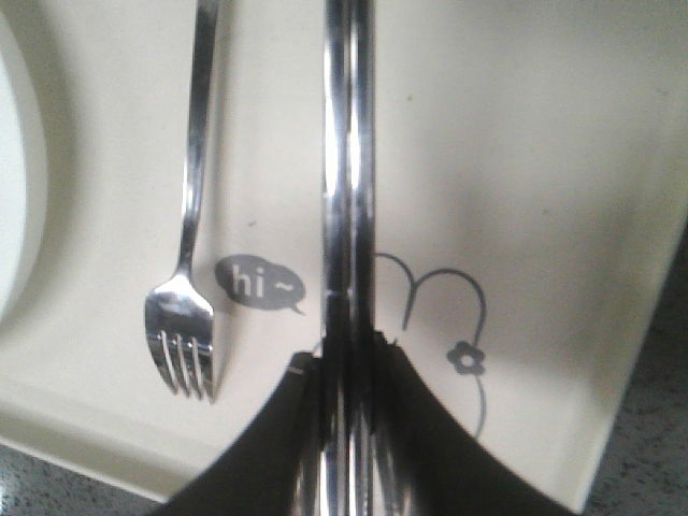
Quick one: depth of point (484, 284)? Use meters. A rough figure will do. Use a full sentence. Answer: In camera coordinates, point (484, 284) has a depth of 0.16 meters.
distance from camera to point (255, 49)? Use meters. A rough figure will do. Use a full sentence. Answer: The distance from the camera to point (255, 49) is 0.16 meters.
Less than 0.088 meters from the camera: is that where point (253, 199) is? Answer yes or no. Answer: no
Distance of point (155, 177) from the lens? Use meters. A rough figure will do. Use a full sentence. Answer: The scene depth at point (155, 177) is 0.18 meters.
Along the viewing direction, how far away is point (478, 382)? Use meters. A rough figure will do. Use a full sentence. Answer: The distance between the camera and point (478, 382) comes out to 0.17 meters.
